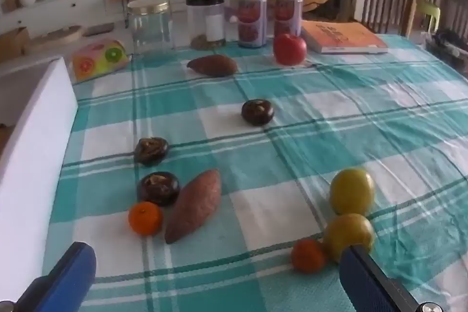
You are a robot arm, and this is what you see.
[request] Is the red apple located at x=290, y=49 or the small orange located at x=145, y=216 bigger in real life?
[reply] red apple
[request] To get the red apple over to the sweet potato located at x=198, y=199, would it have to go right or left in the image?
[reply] left
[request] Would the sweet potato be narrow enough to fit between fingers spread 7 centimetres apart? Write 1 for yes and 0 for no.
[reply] 1
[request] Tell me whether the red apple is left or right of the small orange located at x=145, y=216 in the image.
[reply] right
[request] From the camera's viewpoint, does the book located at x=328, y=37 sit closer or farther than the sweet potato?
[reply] farther
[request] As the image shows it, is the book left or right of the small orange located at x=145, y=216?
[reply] right
